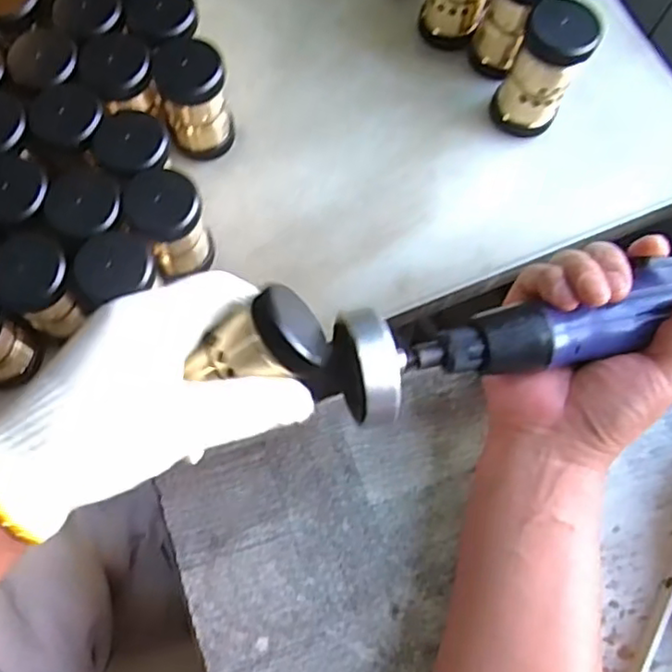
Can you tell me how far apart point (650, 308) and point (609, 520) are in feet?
0.45

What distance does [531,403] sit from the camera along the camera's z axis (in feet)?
1.15

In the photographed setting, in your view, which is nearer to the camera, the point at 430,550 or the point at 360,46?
the point at 430,550

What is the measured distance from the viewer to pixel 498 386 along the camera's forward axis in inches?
14.24

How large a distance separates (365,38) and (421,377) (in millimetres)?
278

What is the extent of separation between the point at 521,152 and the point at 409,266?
12.5 cm

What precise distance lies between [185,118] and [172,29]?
0.180ft

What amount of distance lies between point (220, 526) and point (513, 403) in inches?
7.36

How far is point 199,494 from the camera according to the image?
38.4 centimetres

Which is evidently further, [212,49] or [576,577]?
[212,49]

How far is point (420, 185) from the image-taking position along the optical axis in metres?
0.46

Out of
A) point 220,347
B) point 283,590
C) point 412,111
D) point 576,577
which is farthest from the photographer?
point 412,111

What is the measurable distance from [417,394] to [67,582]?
0.948 ft

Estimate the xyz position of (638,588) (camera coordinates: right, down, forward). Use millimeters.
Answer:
(175, 148, 380)

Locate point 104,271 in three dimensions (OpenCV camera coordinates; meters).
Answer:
(-0.132, -0.037, 0.350)

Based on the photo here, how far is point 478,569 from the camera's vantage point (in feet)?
1.11

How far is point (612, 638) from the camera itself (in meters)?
0.37

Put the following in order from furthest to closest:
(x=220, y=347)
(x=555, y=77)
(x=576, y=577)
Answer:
(x=555, y=77) > (x=576, y=577) > (x=220, y=347)

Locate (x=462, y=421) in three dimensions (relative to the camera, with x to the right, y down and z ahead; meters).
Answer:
(0.079, 0.055, 0.404)

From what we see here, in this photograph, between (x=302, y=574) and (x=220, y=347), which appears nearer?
(x=220, y=347)

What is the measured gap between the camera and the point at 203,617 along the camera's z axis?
36.2cm

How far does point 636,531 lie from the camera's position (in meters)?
0.39

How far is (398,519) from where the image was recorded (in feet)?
1.26
